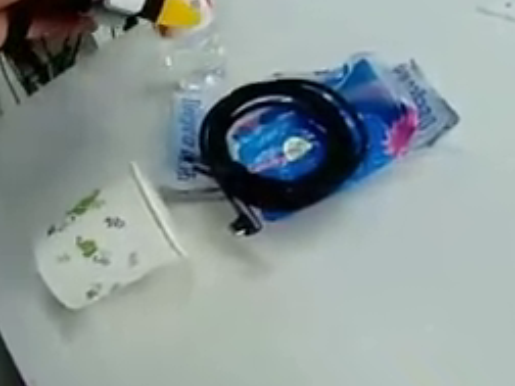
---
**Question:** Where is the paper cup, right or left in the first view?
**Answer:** Left.

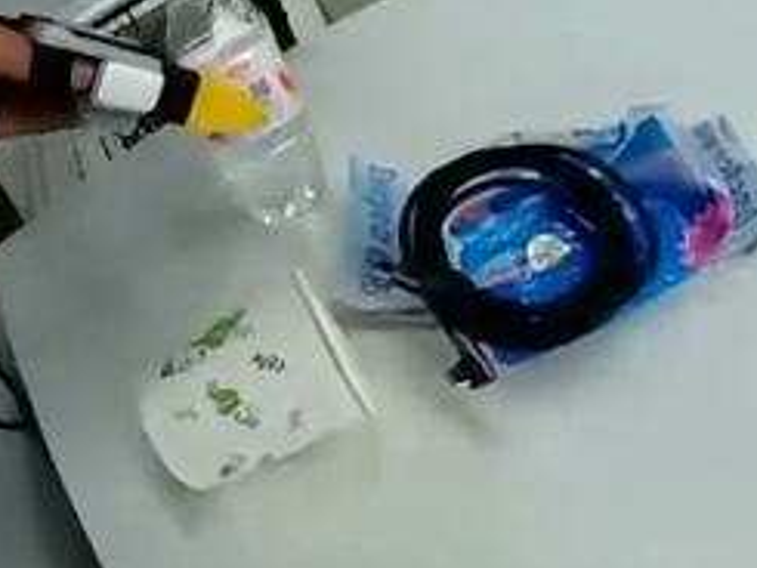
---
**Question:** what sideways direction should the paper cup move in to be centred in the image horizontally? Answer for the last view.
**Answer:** Right.

